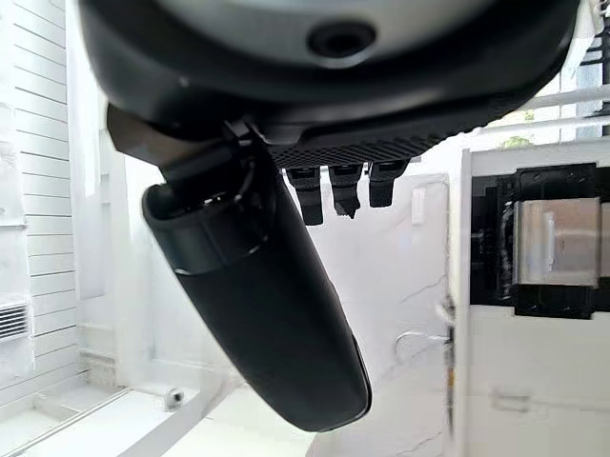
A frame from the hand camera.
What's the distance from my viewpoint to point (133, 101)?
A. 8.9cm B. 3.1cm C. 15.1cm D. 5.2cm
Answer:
D. 5.2cm
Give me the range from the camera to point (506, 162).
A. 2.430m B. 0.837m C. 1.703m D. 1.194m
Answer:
D. 1.194m
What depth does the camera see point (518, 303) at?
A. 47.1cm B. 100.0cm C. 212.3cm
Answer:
B. 100.0cm
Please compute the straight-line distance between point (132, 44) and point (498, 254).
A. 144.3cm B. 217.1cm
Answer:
A. 144.3cm
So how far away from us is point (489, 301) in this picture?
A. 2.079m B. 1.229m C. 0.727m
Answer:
B. 1.229m
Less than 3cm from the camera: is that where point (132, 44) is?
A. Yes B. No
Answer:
B. No
